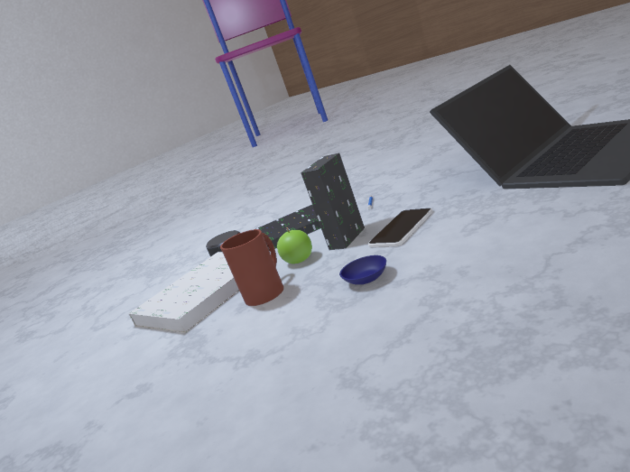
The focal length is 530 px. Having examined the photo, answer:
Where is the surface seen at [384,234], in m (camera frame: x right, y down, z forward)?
(0.128, -0.003, 0.971)

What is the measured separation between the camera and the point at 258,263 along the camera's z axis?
0.872 meters

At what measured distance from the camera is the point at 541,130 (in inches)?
44.15

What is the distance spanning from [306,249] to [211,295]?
19.1 centimetres

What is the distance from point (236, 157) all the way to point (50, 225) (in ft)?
3.155

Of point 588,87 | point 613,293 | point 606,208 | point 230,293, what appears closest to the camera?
point 613,293

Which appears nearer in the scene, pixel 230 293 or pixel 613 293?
pixel 613 293

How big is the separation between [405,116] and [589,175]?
1196mm

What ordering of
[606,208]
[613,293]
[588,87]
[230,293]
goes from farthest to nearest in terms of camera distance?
1. [588,87]
2. [230,293]
3. [606,208]
4. [613,293]

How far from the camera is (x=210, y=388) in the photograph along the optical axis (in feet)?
2.306

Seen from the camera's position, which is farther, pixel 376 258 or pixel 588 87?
pixel 588 87

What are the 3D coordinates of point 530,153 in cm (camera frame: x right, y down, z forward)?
(44.1, -16.8, 106.7)

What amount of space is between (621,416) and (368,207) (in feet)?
2.483

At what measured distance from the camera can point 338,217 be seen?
3.208 feet

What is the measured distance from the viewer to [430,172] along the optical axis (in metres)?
1.249

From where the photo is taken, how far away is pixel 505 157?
1032 millimetres

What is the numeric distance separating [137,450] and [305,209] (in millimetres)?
719

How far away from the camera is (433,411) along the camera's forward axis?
1.703 ft

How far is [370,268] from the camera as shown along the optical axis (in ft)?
2.828

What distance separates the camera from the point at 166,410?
692 mm

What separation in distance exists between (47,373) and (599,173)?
101.5 centimetres

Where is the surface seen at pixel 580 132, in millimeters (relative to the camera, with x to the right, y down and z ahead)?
(565, -221, 1106)

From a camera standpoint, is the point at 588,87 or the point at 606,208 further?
the point at 588,87
